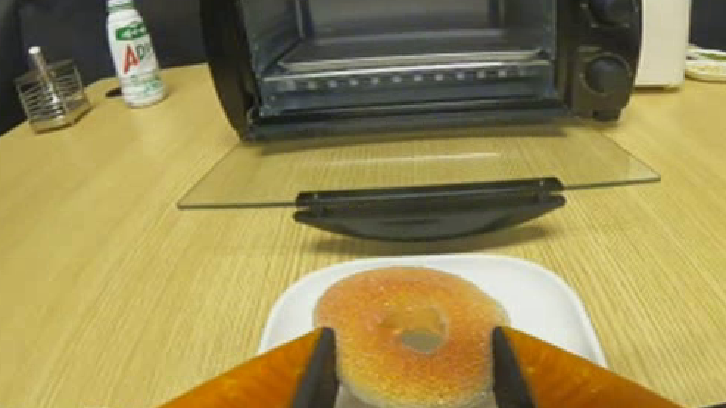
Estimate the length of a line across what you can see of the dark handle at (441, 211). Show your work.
True size ≈ 15.3 cm
Edges: (296, 221), (562, 204)
Size in pixels = √((562 - 296)² + (221 - 204)²) = 267 px
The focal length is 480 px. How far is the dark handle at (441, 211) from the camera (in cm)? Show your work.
Distance = focal length × true size / size in pixels = 480 × 15.3 / 267 = 27.5 cm
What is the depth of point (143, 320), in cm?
21.6
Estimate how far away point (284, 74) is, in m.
0.408
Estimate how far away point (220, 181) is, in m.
0.371
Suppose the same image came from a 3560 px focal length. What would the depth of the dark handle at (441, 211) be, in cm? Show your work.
Distance = focal length × true size / size in pixels = 3560 × 15.3 / 267 = 204.0 cm
